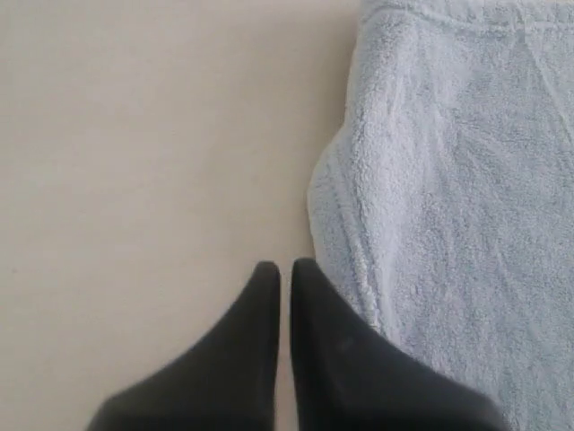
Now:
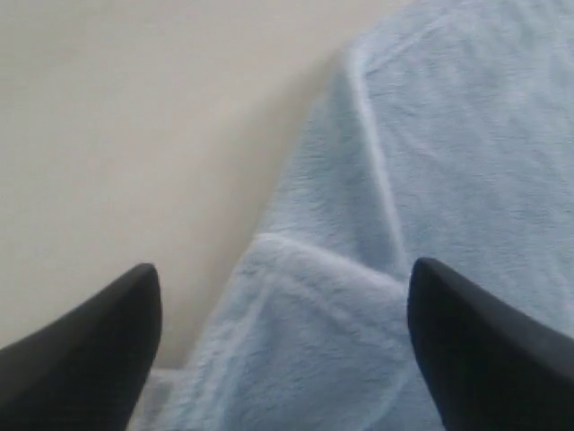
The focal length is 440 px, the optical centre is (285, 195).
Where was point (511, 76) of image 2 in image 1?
out of view
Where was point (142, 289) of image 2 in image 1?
on the gripper
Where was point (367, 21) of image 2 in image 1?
out of view
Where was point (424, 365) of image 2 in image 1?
on the gripper
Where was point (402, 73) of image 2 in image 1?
out of view
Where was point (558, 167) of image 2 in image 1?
out of view
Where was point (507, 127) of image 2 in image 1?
out of view
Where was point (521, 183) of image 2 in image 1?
out of view
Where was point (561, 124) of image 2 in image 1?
out of view
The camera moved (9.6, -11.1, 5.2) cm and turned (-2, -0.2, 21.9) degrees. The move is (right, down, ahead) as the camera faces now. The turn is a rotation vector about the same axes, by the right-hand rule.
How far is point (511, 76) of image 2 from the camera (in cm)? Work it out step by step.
Match in image 1: out of view, so can't triangulate
Estimated depth: about 25.9 cm
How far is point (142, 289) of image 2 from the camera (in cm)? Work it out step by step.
Match in image 1: it moves with the camera, so can't triangulate
Estimated depth: about 10.3 cm
